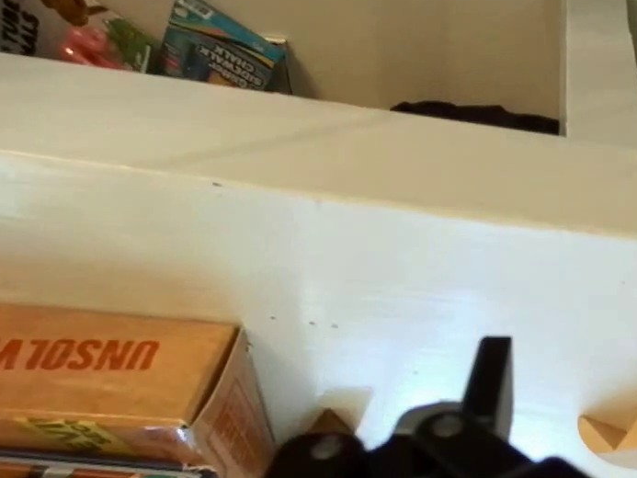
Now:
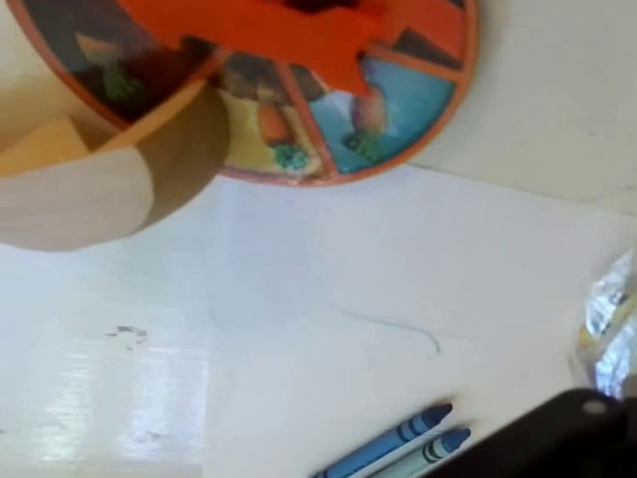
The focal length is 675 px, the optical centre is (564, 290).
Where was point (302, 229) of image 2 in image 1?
out of view
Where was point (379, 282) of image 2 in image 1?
out of view
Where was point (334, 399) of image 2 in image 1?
out of view
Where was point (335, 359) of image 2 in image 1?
out of view
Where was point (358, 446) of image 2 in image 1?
out of view
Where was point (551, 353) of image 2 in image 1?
out of view
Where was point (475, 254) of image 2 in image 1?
out of view
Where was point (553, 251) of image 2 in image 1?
out of view
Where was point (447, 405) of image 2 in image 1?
out of view
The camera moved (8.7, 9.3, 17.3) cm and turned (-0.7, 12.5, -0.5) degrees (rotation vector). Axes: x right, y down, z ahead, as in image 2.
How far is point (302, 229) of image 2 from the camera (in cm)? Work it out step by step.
In image 1: out of view, so can't triangulate
Depth ≈ 20.0 cm
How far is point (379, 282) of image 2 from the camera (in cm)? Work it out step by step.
In image 1: out of view, so can't triangulate
Depth ≈ 21.9 cm
